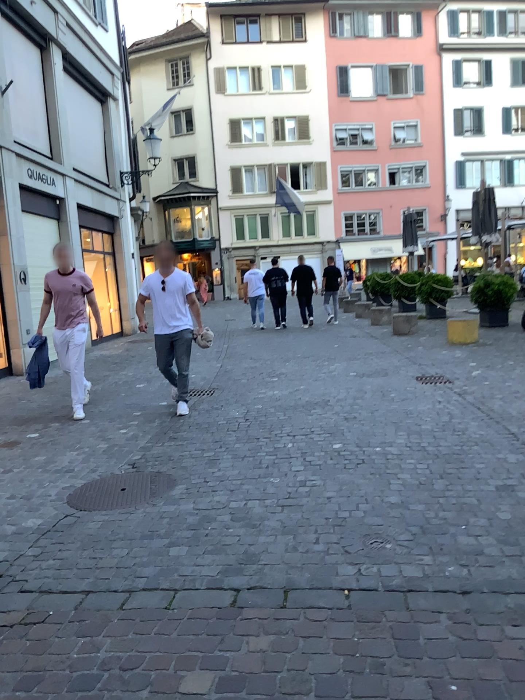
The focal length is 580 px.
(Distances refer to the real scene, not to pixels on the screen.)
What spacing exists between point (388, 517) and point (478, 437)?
1.62 m

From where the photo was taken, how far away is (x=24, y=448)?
489cm

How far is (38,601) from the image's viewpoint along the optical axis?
8.29 feet

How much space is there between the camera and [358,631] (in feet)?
6.85

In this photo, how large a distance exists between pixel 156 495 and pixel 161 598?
1.29 m

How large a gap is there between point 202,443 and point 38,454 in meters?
1.33

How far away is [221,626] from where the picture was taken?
219cm

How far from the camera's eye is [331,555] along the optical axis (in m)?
2.69

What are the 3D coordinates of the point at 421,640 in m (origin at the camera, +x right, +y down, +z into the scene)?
(0.55, 1.03, 2.02)

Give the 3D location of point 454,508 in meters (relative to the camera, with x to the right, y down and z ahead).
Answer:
(1.02, 0.88, 3.10)

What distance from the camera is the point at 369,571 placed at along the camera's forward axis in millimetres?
2512

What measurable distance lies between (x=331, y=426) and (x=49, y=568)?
2.67 meters

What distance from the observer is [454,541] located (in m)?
2.73

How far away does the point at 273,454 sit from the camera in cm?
433

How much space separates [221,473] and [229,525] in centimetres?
90

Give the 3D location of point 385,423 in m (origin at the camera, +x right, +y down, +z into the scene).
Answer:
(1.04, 0.68, 4.86)

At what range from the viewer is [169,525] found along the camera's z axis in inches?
126
